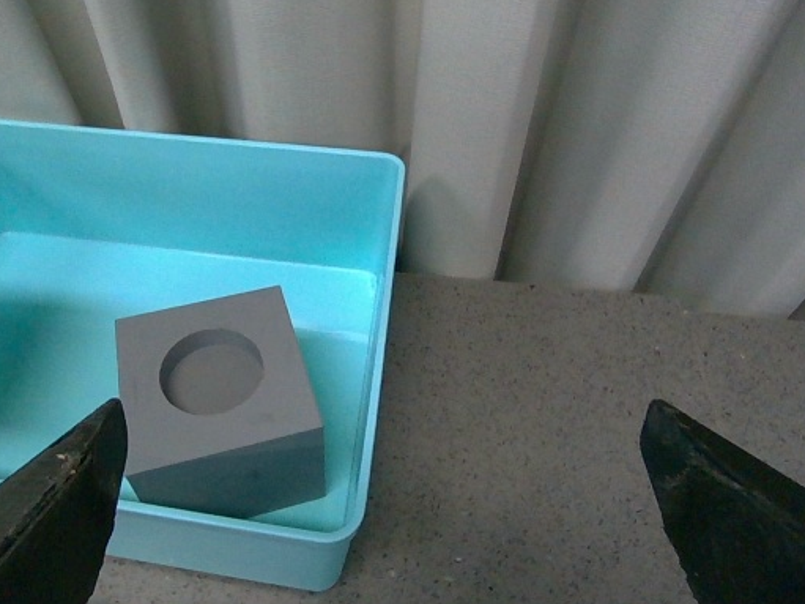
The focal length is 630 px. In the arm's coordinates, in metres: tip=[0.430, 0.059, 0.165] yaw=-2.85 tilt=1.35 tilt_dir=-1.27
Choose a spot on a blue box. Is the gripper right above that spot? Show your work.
Blue box: at (84, 229)
Where the gripper would land: below the image
Error right in the image ≈ -0.199 m
Error up in the image ≈ 0.315 m
Image right, in the arm's axes = (cos(yaw), sin(yaw)) = (cos(-2.85), sin(-2.85)) = (-0.958, -0.287)
Image up, in the arm's axes = (-sin(yaw), cos(yaw)) = (0.287, -0.958)
Move = error right × image right + error up × image up = -0.199 × (-0.958, -0.287) + 0.315 × (0.287, -0.958) = (0.281, -0.245) m
New position = tip + move = (0.430, 0.059) + (0.281, -0.245) = (0.711, -0.186) m
Length of the move = √(0.281² + (-0.245)²) = 0.373 m
Lined up (within 0.02 m)? 0.373 ≥ 0.02, so no
